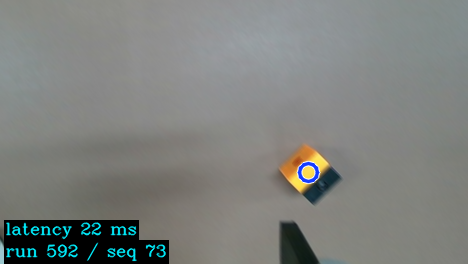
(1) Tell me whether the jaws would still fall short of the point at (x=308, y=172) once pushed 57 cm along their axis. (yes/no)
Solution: no
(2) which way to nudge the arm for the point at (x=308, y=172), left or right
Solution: right
